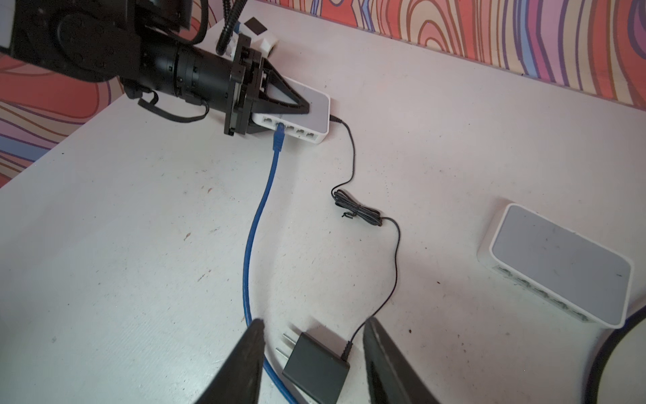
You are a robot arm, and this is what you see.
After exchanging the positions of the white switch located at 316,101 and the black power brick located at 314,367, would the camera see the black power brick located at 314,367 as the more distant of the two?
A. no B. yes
B. yes
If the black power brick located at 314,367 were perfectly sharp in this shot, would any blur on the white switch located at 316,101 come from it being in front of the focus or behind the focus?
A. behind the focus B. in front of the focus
A. behind the focus
